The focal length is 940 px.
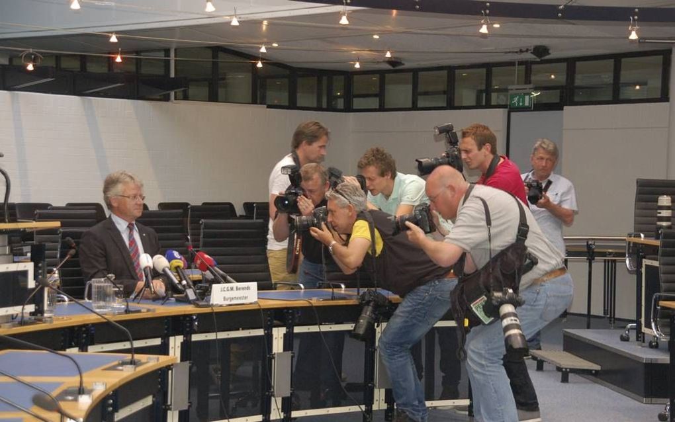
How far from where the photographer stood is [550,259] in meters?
4.39

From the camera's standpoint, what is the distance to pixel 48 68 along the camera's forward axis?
10.5m

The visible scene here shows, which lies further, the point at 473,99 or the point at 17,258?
the point at 473,99

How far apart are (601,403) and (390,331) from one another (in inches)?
84.1

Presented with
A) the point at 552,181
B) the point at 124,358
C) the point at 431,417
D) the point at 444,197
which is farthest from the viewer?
the point at 552,181

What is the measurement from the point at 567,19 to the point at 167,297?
15.8 ft

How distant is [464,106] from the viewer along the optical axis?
40.2ft

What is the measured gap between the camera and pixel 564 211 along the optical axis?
23.6 feet

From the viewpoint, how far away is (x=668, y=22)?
817cm

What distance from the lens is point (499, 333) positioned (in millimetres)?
4254

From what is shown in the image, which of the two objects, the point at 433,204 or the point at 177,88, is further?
the point at 177,88

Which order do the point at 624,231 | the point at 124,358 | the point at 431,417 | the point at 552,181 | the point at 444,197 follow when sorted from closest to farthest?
the point at 124,358, the point at 444,197, the point at 431,417, the point at 552,181, the point at 624,231

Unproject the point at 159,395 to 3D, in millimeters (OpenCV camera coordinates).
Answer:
(-831, 859, 4395)

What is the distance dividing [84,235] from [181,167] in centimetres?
659

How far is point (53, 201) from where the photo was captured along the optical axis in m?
10.6

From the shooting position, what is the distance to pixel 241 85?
41.1ft

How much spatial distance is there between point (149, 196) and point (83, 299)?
5948mm

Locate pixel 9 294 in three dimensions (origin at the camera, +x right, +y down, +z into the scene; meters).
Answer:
(-1.34, 0.34, 3.86)

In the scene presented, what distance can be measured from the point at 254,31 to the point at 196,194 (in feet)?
8.60

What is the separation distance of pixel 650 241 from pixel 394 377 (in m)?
2.91

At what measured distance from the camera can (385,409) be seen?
18.5 ft

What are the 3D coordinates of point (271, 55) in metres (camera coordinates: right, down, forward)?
(-0.84, -2.00, 12.10)

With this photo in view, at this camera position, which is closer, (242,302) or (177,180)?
(242,302)
